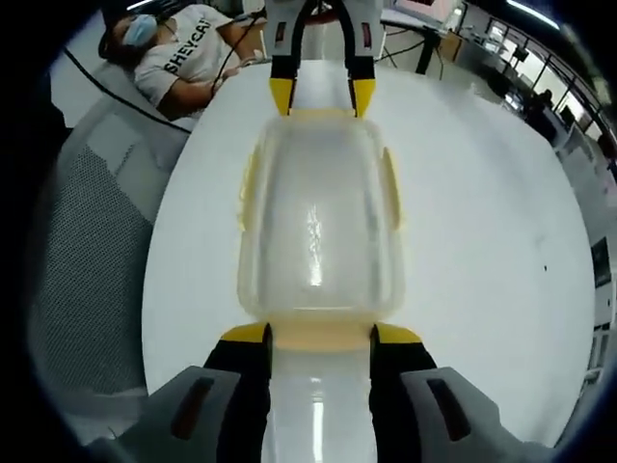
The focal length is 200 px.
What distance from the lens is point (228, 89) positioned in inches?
11.95

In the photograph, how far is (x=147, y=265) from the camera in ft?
0.590

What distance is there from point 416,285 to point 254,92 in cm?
38.5

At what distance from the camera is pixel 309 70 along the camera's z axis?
1.048 feet

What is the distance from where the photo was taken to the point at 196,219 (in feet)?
0.651

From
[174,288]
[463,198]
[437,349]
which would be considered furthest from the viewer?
[463,198]

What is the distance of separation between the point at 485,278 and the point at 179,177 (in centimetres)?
40.0

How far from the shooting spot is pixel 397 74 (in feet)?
1.080

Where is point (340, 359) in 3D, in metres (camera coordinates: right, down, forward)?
(0.021, 0.106, 0.150)

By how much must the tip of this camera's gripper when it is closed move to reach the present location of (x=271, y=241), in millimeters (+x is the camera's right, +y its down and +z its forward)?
(-48, -50, 40)

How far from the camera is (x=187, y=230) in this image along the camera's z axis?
7.64 inches

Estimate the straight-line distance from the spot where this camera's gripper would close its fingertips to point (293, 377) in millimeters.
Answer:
76

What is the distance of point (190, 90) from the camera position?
0.426 m

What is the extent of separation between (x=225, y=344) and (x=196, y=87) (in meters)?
0.711

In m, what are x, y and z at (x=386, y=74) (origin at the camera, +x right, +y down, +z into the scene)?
(0.153, -0.349, 0.324)

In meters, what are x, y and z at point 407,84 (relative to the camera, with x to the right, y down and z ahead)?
(0.192, -0.317, 0.311)

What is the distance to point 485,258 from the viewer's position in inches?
7.07

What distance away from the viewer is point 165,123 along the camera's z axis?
0.214 m

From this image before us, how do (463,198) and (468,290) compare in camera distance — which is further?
(463,198)

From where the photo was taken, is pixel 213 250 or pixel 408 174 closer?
pixel 213 250

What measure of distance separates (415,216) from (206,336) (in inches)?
9.48

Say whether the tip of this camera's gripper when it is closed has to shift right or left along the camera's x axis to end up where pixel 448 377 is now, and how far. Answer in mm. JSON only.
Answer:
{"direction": "right", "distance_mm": 34}

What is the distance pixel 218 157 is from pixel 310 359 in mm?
252

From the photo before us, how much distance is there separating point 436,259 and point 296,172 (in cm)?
16.6

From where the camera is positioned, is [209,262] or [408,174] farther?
[408,174]

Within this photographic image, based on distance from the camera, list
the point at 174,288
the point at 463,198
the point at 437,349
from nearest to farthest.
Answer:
the point at 437,349 → the point at 174,288 → the point at 463,198

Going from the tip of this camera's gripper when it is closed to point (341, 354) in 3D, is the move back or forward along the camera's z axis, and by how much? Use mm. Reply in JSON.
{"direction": "forward", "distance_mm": 24}
